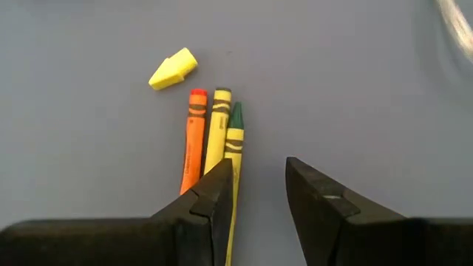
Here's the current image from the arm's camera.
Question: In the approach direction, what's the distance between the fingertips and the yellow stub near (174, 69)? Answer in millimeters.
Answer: 29 mm

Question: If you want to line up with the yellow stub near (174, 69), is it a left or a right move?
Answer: Left

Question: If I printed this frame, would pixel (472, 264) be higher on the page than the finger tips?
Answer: No

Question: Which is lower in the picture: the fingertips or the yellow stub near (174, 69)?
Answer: The fingertips

